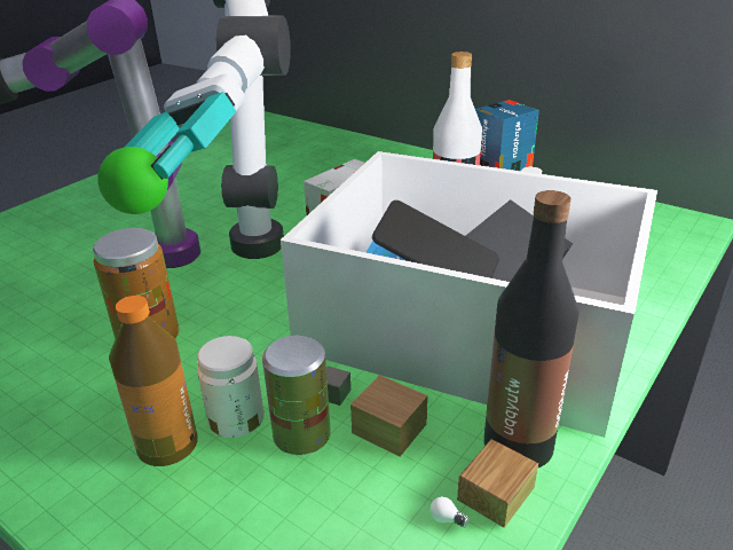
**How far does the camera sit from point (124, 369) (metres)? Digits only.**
0.648

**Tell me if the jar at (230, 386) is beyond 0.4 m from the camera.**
Yes.

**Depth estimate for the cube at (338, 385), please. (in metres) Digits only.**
0.780

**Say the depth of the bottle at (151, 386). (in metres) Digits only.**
0.660

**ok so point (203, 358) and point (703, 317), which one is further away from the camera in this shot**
point (703, 317)

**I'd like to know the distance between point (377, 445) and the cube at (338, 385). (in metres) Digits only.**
0.085

